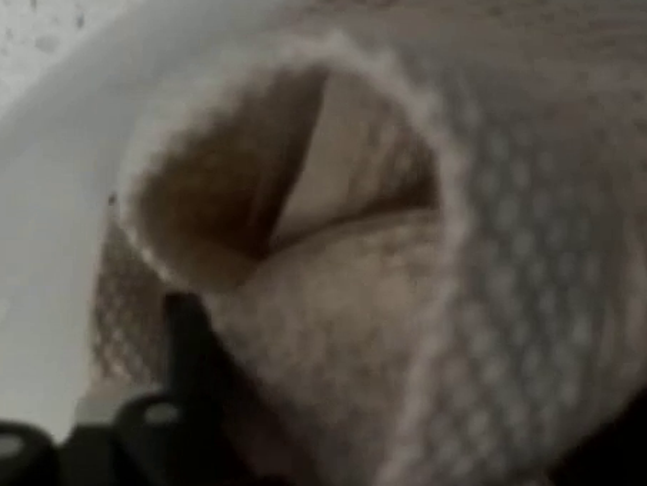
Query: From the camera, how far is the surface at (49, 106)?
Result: It's about 17.4cm away.
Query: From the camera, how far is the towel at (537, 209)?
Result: It's about 11.0cm away.
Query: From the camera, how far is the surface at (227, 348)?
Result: It's about 14.2cm away.
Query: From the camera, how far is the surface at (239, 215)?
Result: It's about 14.8cm away.
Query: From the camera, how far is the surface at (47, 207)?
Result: It's about 17.4cm away.
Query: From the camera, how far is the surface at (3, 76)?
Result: It's about 17.6cm away.
